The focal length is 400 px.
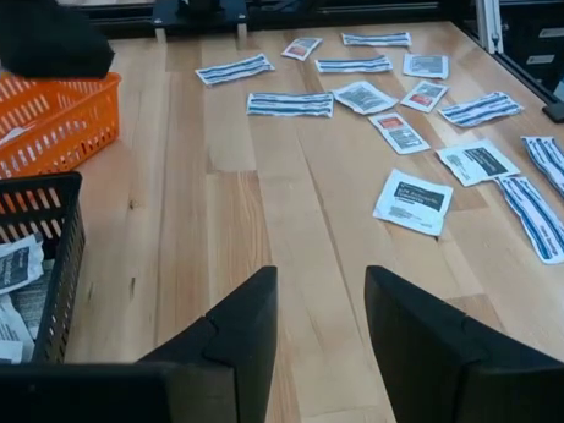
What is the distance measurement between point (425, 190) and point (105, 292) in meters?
0.254

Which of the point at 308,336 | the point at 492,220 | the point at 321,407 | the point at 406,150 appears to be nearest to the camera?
the point at 321,407

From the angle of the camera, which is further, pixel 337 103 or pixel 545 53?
pixel 545 53

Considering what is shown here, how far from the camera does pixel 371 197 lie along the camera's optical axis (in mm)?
323

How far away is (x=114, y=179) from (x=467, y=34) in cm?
50.8

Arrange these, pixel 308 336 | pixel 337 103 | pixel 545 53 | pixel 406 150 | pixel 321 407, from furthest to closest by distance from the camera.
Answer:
1. pixel 545 53
2. pixel 337 103
3. pixel 406 150
4. pixel 308 336
5. pixel 321 407

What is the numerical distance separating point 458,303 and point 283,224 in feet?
0.436

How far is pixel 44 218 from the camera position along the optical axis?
0.270 metres

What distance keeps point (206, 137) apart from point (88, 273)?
0.168m

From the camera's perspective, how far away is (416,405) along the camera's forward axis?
7.4 centimetres

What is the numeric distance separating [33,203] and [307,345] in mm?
201

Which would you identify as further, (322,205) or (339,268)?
(322,205)

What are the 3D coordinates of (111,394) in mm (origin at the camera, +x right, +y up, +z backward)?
(-15, -16, -35)

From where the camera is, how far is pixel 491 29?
50.9cm

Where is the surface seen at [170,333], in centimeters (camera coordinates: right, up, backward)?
(-6.8, -7.4, -24.0)

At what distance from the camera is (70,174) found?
0.836 ft

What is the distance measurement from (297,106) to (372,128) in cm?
8.2

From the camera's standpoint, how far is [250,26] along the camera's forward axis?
1.806 feet

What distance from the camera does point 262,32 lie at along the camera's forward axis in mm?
552

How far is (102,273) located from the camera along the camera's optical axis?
0.886ft

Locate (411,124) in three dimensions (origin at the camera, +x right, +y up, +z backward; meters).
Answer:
(0.130, 0.087, -0.395)

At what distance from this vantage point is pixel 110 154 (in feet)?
1.183

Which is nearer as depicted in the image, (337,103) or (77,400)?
(77,400)
